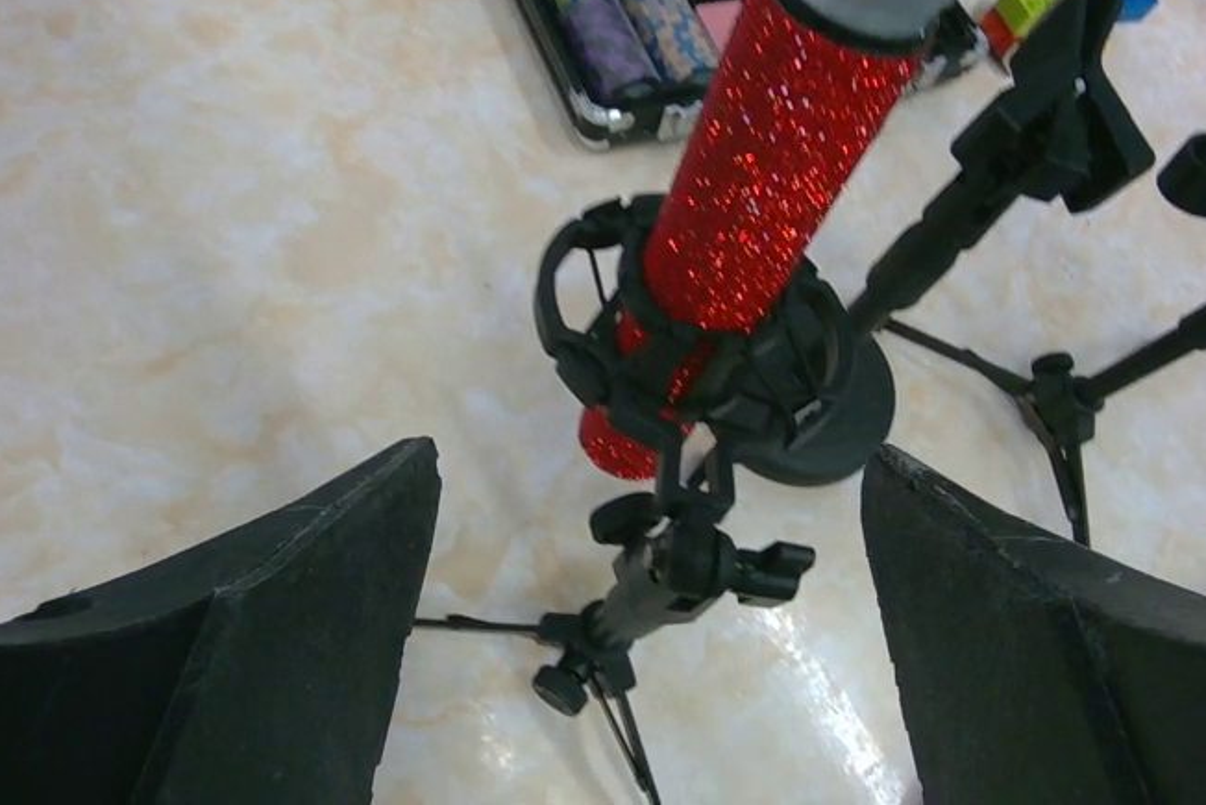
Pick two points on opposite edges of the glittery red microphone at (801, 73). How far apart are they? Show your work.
True span ≈ 3.6 cm
Edges: (735, 25), (878, 129)
Apparent span = √((878 - 735)² + (129 - 25)²) = 177 px
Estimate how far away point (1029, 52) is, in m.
0.26
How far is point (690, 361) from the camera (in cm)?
21.5
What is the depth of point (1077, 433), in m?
0.42
